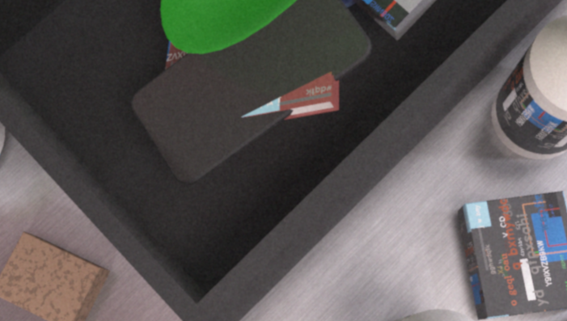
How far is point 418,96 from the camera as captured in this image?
1.432 ft

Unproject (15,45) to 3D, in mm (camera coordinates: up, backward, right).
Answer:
(93, -588, -217)

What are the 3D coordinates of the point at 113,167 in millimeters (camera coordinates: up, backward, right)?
(-6, -558, -131)

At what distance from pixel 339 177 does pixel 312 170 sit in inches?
4.83

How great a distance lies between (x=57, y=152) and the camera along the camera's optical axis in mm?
447

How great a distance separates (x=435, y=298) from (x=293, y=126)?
0.167 meters

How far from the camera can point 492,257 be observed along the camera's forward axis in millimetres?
499

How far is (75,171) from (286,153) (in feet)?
0.555

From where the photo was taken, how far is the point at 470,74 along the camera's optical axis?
0.481 metres

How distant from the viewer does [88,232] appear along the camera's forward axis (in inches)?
21.64

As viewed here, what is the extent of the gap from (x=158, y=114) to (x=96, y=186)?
6.5 centimetres

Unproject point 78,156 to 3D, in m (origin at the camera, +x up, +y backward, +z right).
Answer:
(0.003, -0.562, -0.159)

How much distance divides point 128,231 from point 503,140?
0.290 metres

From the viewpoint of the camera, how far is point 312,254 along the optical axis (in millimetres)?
536

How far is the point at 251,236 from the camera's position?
53.9 cm

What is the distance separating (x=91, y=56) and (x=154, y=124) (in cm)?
13.3

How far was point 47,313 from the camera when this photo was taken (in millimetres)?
510

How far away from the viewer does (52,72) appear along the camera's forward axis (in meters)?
0.580
